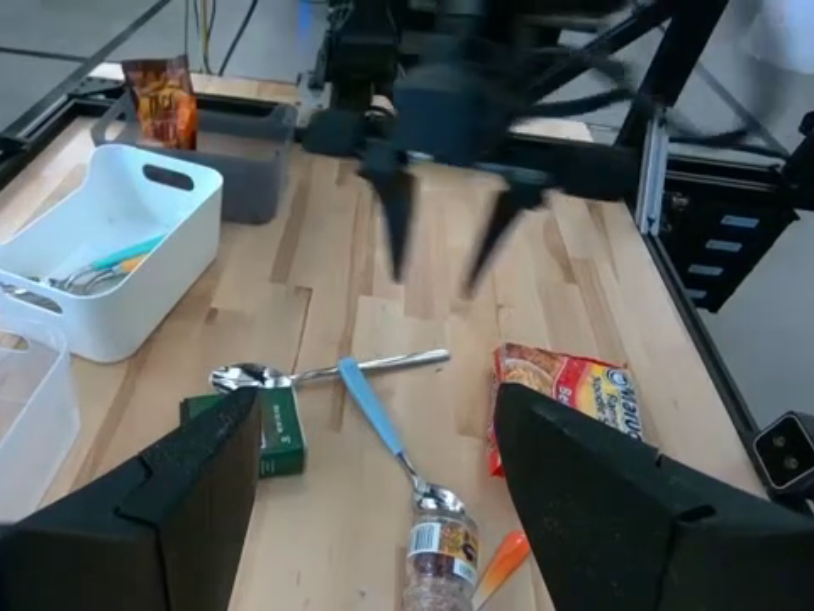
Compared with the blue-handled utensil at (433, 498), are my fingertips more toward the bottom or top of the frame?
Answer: Top.
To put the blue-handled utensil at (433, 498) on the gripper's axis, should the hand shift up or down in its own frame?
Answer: Down.
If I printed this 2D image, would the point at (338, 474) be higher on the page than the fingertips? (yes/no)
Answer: No.
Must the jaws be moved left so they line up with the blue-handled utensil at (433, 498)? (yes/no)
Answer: No.
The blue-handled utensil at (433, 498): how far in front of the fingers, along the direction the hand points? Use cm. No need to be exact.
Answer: About 21 centimeters.
